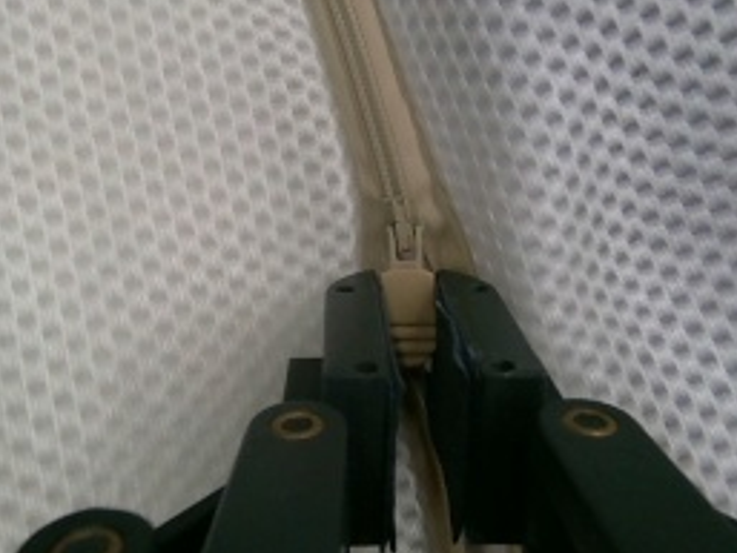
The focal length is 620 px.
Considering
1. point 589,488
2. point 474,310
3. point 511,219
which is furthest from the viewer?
point 511,219

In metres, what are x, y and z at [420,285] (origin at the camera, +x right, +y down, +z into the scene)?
(0.009, 0.001, 0.105)

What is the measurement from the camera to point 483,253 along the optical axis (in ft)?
0.39

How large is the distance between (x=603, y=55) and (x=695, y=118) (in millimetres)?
19

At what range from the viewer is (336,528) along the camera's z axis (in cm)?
5.5

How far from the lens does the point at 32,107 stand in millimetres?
130

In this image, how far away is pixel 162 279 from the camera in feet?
0.38

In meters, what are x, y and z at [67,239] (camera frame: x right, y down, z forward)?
(-0.056, -0.007, 0.114)

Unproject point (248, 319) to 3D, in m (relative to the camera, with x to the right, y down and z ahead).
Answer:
(-0.023, 0.008, 0.118)

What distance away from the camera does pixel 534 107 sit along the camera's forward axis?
11.1cm

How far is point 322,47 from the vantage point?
12.4cm

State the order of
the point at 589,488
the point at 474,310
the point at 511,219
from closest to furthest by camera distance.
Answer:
the point at 589,488 → the point at 474,310 → the point at 511,219

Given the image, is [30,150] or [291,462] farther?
[30,150]

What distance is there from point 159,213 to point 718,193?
10.1 centimetres

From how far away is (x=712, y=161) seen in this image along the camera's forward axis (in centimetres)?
10.8

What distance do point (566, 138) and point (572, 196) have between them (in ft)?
0.03

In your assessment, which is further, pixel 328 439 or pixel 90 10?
pixel 90 10

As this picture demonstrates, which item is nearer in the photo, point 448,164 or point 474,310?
point 474,310

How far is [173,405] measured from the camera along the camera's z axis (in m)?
0.11

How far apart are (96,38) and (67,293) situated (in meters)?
0.05

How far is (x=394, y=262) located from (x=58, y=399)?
66mm

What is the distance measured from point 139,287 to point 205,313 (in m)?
0.01

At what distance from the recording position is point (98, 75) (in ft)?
0.40
